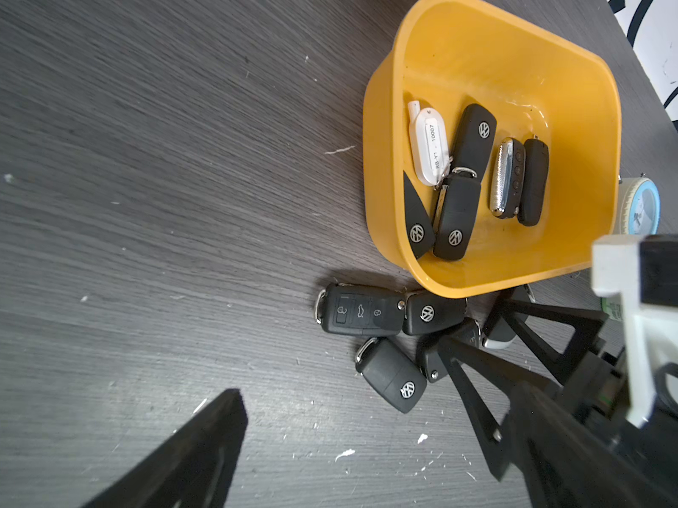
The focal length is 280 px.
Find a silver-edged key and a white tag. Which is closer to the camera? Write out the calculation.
Silver-edged key: at (495, 340), depth ~ 28.3 cm
White tag: at (429, 145), depth ~ 21.0 cm
Depths: 21.0 < 28.3
Answer: white tag
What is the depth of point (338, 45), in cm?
19.7
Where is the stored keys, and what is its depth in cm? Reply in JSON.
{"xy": [455, 211], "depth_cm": 22.2}
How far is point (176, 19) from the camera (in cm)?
15.3
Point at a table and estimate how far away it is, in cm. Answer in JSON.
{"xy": [136, 175], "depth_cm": 15.0}
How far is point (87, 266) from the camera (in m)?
0.143
